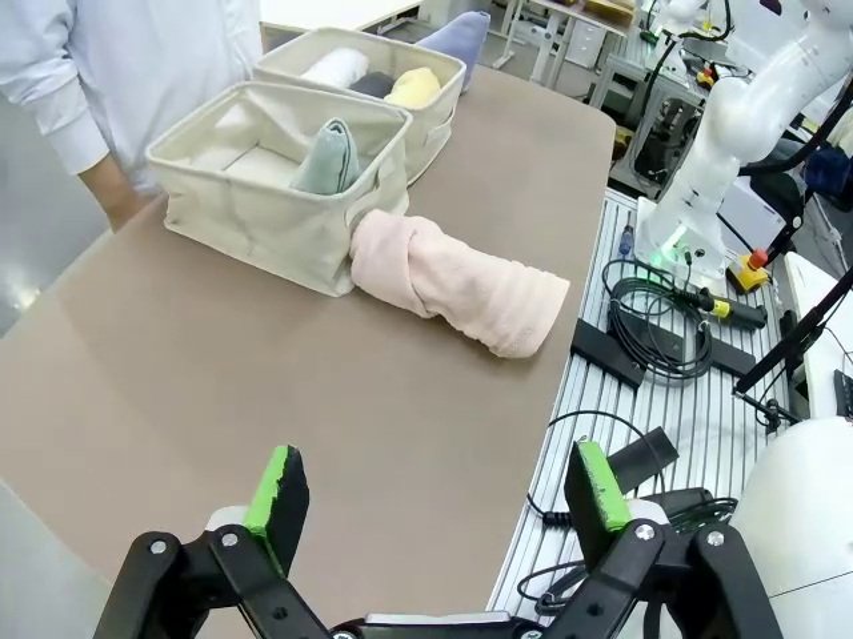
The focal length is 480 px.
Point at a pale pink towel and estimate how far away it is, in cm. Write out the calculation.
Pixel: (453, 280)
Edge pixels: (351, 239), (552, 326)
Size in pixels = sqrt((552 - 351)^2 + (326 - 239)^2) = 219 px
Physical size ≈ 23.7 cm
Distance = focal length * physical size / size in pixels = 480 * 23.7 / 219 = 51.9 cm
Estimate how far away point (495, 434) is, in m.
0.48
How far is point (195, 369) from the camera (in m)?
0.46
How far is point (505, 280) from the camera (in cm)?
49.6
